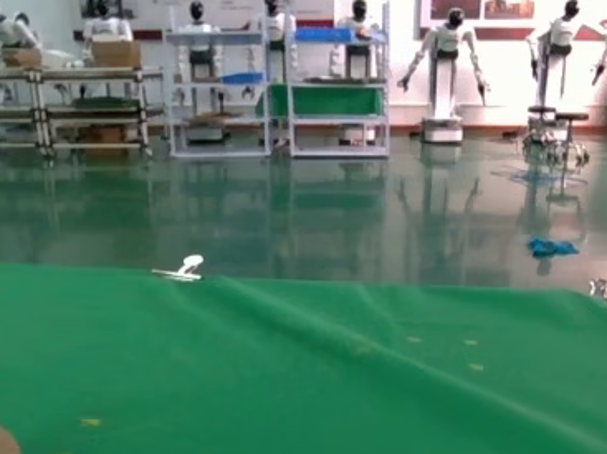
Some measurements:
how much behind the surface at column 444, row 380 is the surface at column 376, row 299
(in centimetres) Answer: Just about 20.6cm.
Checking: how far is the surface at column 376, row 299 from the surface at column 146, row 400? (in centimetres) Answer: 33.0cm or so.
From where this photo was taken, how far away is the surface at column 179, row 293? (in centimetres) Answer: Roughly 81.6cm.
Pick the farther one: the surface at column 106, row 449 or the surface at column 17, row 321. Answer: The surface at column 17, row 321 is deeper.
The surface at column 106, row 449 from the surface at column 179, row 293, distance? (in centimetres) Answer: 34.4cm
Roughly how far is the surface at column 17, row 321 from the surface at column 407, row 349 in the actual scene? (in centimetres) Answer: It's about 42.8cm.
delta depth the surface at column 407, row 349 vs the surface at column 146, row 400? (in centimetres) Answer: Estimated 9.9cm.
